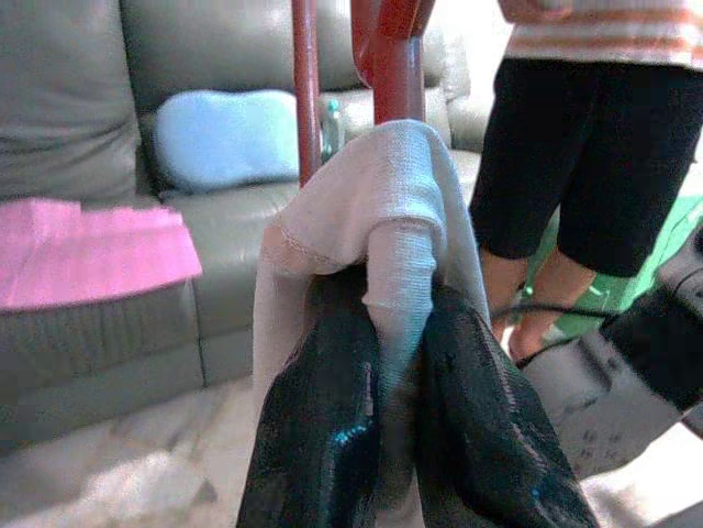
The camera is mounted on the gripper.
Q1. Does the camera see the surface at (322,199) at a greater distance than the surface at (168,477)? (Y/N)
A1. N.

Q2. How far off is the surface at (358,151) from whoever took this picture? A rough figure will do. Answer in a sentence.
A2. The estimated depth of the surface at (358,151) from the camera is 0.08m.

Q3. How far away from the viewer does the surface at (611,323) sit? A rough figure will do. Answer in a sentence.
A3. The surface at (611,323) appears at a camera distance of 0.24m.

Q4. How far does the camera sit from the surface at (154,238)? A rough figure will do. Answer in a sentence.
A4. The camera sees the surface at (154,238) at a depth of 0.96m.

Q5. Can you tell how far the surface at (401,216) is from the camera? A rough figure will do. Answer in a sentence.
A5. The surface at (401,216) sits 0.07m from the camera.

